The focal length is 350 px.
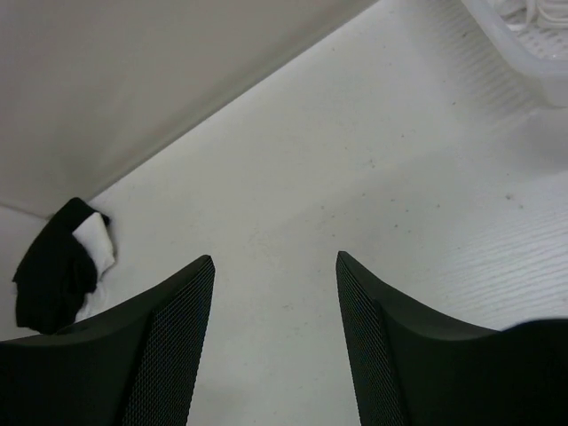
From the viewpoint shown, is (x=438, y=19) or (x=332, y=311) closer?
(x=332, y=311)

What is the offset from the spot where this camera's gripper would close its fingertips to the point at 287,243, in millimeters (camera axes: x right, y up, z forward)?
(7, -15, 283)

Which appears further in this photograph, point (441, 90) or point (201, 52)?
point (201, 52)

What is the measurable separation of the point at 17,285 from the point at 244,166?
1.771ft

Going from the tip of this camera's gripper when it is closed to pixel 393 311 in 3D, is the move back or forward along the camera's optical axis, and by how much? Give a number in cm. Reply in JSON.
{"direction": "back", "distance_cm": 6.5}

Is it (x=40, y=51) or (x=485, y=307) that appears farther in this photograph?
(x=40, y=51)

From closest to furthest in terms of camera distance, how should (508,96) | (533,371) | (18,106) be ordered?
1. (533,371)
2. (508,96)
3. (18,106)

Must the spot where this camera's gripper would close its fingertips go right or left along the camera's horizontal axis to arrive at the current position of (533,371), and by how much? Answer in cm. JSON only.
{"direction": "right", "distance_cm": 3.0}

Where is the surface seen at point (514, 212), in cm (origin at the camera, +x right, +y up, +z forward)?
(20.2, 0.3, 30.5)

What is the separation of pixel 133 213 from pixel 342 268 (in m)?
0.60

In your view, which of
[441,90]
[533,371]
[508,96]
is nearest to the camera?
[533,371]

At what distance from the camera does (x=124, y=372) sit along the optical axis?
6.9 centimetres

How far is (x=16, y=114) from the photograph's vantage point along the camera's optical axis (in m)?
0.60

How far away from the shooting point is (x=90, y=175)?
30.67 inches

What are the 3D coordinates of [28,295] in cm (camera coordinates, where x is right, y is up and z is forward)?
(-47.4, -14.6, 63.7)

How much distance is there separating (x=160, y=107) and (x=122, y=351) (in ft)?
2.10

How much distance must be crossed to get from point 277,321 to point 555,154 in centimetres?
31.8

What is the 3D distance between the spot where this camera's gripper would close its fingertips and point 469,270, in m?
0.24

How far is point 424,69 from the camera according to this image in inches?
15.93

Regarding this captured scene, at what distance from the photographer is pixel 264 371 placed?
0.39 m

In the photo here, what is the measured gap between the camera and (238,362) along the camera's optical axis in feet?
1.36

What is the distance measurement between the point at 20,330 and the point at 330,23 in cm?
89.1

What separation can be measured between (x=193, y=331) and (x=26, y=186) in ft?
2.88

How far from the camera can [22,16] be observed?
460 mm

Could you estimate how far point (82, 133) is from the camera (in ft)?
2.17

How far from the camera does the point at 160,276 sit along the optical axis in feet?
1.80

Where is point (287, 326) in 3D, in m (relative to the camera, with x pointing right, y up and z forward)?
(0.003, -0.124, 0.393)
